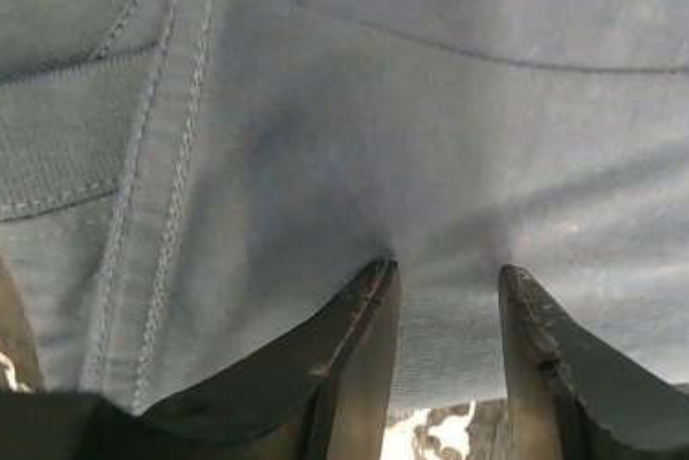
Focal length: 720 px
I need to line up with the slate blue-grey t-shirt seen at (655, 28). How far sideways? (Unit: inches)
right by 1.6

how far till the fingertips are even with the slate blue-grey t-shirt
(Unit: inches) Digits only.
1.3

